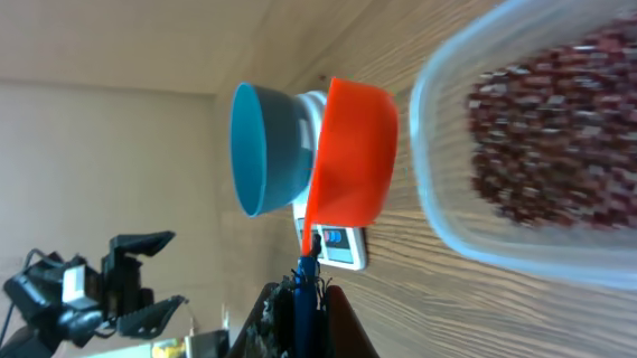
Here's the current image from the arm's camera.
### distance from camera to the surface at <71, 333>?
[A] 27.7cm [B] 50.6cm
B

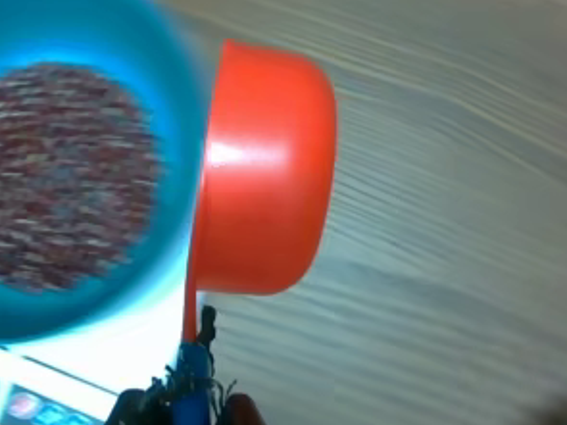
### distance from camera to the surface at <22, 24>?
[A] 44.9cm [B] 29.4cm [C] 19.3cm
B

